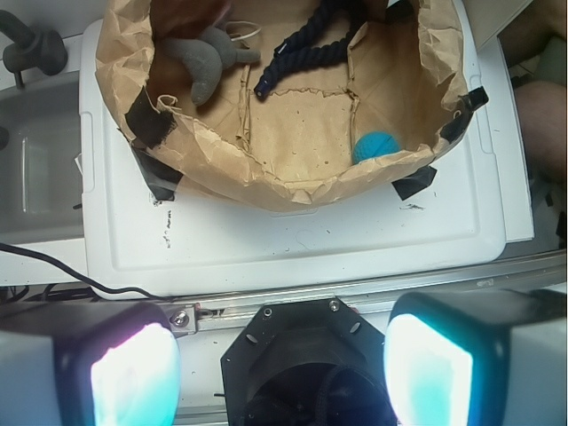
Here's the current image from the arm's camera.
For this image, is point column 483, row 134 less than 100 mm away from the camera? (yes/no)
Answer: No.
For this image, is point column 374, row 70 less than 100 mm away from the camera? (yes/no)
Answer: No.
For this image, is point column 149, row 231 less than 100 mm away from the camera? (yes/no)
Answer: No.
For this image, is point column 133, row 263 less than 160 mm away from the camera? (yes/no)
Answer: No.
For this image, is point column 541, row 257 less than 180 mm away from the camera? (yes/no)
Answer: No.
